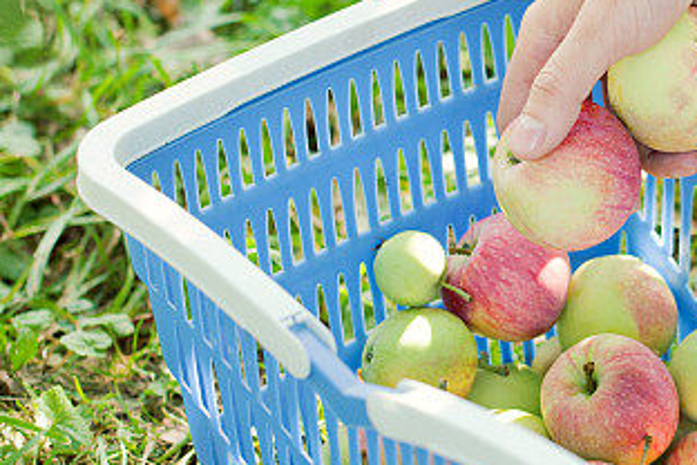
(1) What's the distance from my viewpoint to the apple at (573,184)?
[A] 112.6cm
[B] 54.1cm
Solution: A
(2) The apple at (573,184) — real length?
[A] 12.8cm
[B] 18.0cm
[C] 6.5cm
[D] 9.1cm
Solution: C
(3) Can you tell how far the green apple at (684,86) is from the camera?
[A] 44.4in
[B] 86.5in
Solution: A
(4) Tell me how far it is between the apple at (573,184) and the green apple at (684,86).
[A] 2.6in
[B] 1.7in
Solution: A
